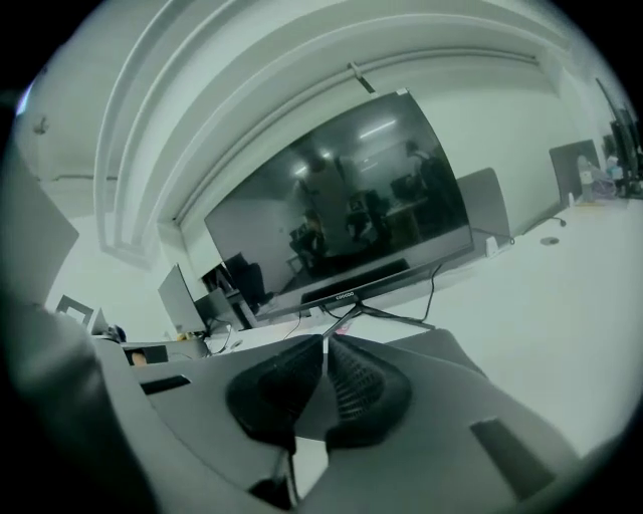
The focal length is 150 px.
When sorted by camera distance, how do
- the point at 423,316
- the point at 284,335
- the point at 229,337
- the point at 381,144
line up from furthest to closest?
the point at 229,337
the point at 284,335
the point at 423,316
the point at 381,144

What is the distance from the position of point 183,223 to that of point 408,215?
1697mm

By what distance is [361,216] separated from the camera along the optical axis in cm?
29.5

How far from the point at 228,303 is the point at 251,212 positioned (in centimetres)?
55.0

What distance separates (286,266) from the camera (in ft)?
1.21

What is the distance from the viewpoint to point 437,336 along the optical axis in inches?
9.08

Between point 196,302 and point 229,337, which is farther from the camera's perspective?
point 196,302

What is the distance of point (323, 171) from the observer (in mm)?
287

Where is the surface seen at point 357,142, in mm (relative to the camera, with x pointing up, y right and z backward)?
(232, 64, -255)

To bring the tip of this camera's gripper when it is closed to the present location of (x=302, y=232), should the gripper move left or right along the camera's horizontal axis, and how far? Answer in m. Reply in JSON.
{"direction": "left", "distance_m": 0.041}

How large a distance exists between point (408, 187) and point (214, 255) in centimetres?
129.9

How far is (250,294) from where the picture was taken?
0.43 m

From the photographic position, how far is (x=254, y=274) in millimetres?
402

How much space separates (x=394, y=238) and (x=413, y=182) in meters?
0.12

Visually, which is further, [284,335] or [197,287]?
[197,287]

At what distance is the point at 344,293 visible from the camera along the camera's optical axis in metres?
0.35

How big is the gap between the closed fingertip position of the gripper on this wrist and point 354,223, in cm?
24.2

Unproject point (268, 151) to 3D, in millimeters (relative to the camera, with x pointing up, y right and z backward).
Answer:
(625, -321, -745)

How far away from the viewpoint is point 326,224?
0.32m

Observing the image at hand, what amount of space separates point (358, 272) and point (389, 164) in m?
0.23

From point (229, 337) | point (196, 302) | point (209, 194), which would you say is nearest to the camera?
point (229, 337)

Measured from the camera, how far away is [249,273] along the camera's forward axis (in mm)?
406

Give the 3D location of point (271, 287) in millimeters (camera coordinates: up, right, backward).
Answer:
(-77, -143, -400)

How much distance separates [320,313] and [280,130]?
972 millimetres

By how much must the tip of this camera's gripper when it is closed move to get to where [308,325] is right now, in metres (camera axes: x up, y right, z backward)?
(-0.180, -0.048, -0.403)

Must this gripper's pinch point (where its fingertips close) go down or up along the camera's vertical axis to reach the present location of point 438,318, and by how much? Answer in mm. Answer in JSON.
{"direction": "down", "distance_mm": 75}

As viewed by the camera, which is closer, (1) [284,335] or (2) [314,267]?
(2) [314,267]
